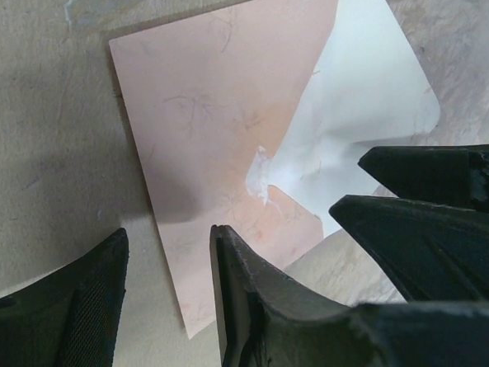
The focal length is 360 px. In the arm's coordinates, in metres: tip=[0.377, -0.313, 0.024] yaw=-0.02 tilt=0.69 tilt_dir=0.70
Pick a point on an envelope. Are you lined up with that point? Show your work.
Envelope: pixel (209, 111)
Going straight down, the gripper lands at: (162, 219)
Gap right in the image ≈ 0.022 m
Gap up in the image ≈ 0.046 m
Image right, in the arm's axes = (cos(yaw), sin(yaw)) = (cos(-0.02), sin(-0.02)) = (1.000, -0.020)
Image up, in the arm's axes = (-sin(yaw), cos(yaw)) = (0.020, 1.000)
Move = gap right × image right + gap up × image up = 0.022 × (1.000, -0.020) + 0.046 × (0.020, 1.000) = (0.023, 0.046) m
New position = tip + move = (0.377, -0.313) + (0.023, 0.046) = (0.400, -0.267) m
Distance to move = √(0.023² + 0.046²) = 0.051 m
Lined up (within 0.02 m)? 0.051 ≥ 0.02, so no
